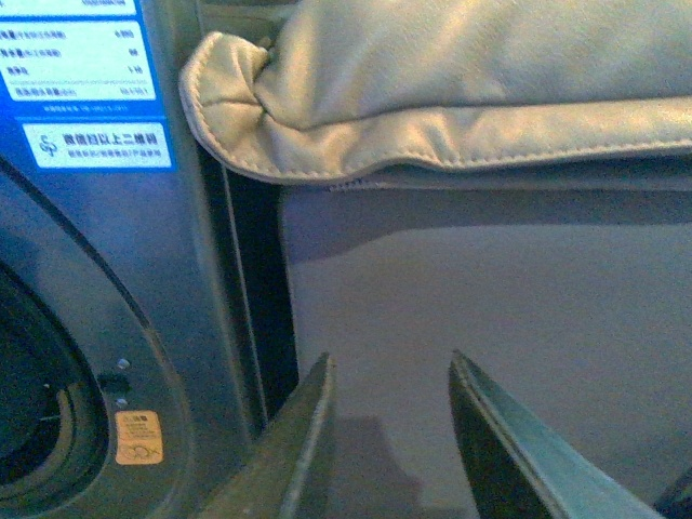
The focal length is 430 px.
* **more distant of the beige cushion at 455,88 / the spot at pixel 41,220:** The spot at pixel 41,220
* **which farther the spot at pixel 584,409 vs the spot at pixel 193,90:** The spot at pixel 584,409
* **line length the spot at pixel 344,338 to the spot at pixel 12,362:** 23 centimetres
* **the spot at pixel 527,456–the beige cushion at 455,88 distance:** 16 centimetres
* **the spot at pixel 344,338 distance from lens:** 28 centimetres
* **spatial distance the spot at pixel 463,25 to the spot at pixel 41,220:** 22 centimetres
